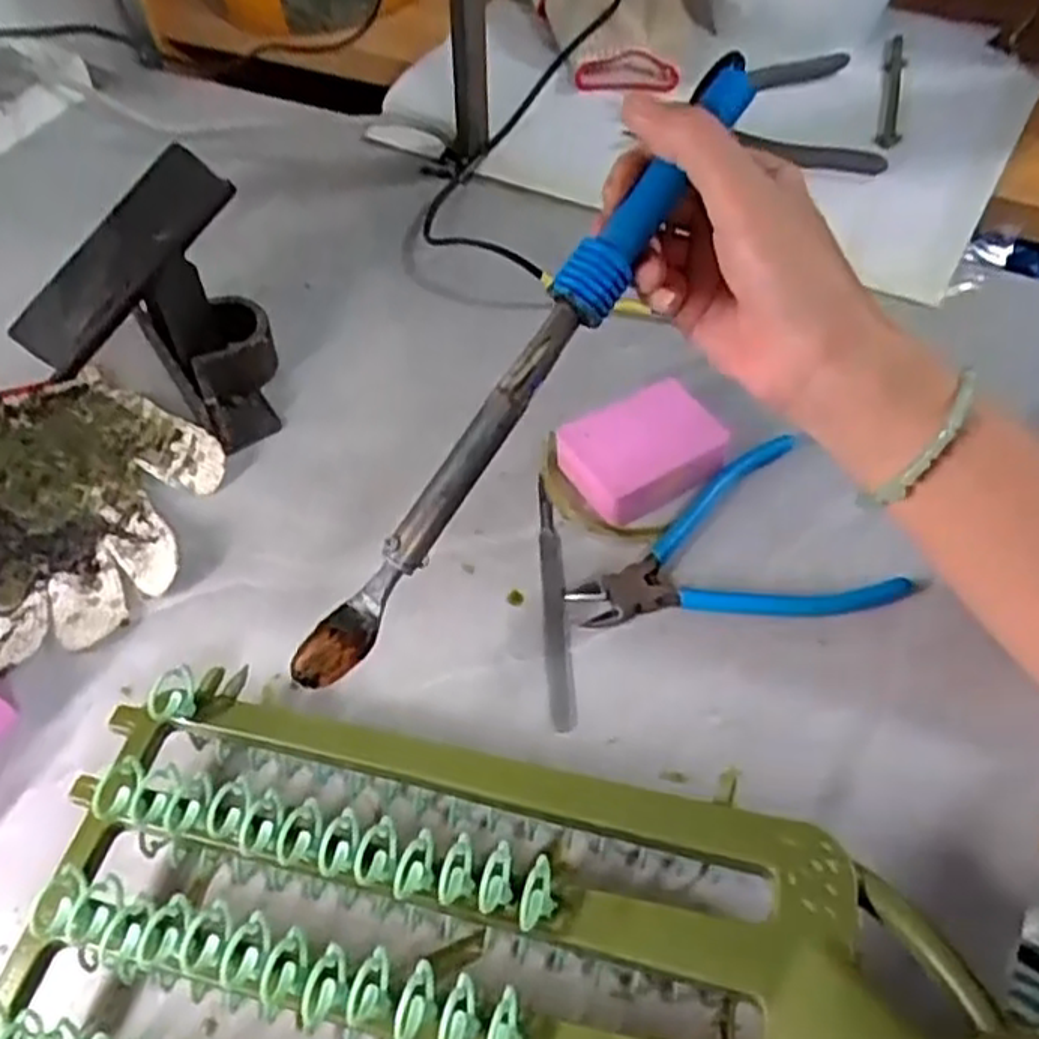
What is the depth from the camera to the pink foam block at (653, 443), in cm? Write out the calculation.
Edges: (575, 492), (712, 414)
True size across the line of sight ~ 8.1 cm
Apparent size = sqrt((712 - 575)**2 + (492 - 414)**2) = 158 px
Focal length ~ 910 px
Distance = focal length * true size / apparent size = 910 * 8.1 / 158 = 46.7 cm
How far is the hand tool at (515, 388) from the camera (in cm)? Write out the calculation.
Edges: (744, 68), (303, 689)
True size across the line of sight ~ 29.1 cm
Apparent size = sqrt((744 - 303)**2 + (689 - 68)**2) = 762 px
Distance = focal length * true size / apparent size = 910 * 29.1 / 762 = 34.8 cm
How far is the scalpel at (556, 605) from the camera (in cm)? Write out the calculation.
Edges: (542, 477), (564, 733)
True size across the line of sight ~ 12.3 cm
Apparent size = sqrt((564 - 542)**2 + (733 - 477)**2) = 257 px
Distance = focal length * true size / apparent size = 910 * 12.3 / 257 = 43.6 cm
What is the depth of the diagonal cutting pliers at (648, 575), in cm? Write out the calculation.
Edges: (564, 593), (914, 593)
True size across the line of sight ~ 16.6 cm
Apparent size = 914 - 564 = 350 px
Distance = focal length * true size / apparent size = 910 * 16.6 / 350 = 43.2 cm
